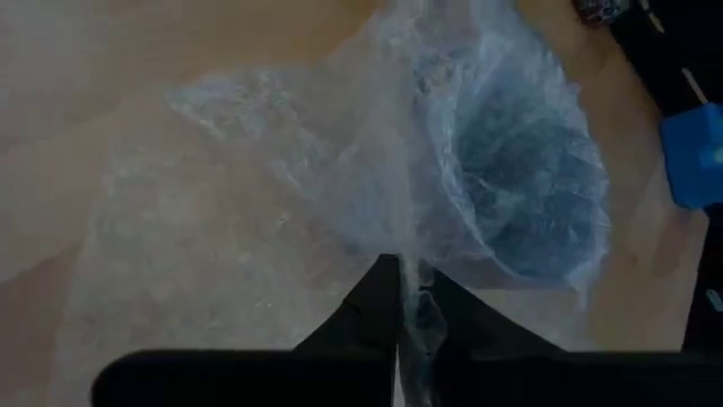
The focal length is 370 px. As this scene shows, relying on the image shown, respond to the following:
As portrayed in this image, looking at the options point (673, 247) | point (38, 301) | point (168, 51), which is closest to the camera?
point (38, 301)

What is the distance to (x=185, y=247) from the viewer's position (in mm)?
164

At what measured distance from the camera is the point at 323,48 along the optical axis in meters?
0.234

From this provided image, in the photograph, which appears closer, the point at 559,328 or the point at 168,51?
the point at 168,51

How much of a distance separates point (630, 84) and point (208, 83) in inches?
20.13

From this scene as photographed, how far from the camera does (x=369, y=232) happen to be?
206 millimetres

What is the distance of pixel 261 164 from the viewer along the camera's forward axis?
19.2 centimetres

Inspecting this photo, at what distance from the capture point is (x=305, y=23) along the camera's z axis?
0.761ft

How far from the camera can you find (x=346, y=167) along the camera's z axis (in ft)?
0.698

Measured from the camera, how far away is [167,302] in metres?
0.155

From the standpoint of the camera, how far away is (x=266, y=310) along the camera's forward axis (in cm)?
17.4

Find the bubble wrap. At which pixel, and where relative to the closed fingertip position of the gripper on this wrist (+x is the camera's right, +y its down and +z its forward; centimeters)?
(409,296), offset (0.1, 0.3, -2.1)

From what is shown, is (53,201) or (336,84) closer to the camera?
(53,201)

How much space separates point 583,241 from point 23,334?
0.212m

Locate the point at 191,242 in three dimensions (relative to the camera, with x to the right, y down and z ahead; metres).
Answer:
(-0.079, 0.016, 0.165)

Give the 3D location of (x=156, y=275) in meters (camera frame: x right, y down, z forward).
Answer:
(-0.089, 0.029, 0.155)

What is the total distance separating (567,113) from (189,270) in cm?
18.1

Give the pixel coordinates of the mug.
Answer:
(520, 182)

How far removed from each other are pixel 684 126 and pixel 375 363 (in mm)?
577
